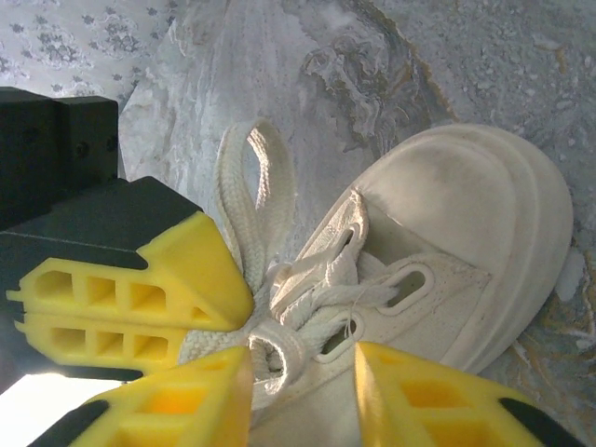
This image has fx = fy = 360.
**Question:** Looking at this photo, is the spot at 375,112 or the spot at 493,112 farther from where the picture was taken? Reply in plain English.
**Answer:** I'd go with the spot at 375,112.

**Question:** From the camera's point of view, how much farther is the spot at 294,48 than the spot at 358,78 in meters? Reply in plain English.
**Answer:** 0.055 m, approximately.

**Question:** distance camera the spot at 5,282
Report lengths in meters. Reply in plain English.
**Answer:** Roughly 0.099 m from the viewpoint.

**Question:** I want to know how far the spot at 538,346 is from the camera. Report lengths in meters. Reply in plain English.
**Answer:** About 0.145 m.

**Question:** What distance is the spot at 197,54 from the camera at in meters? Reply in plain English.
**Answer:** The depth is 0.419 m.

